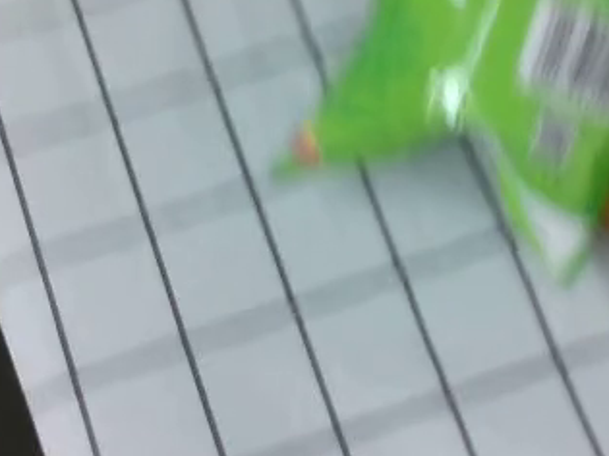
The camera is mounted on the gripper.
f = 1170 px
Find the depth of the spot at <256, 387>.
about 410mm
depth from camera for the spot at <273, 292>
about 417mm
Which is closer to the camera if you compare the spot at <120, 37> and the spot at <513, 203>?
the spot at <513, 203>
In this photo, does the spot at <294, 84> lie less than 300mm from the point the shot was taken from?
no
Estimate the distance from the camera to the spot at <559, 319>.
about 416mm
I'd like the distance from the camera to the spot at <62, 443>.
about 405mm
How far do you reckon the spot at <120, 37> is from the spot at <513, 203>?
about 165mm
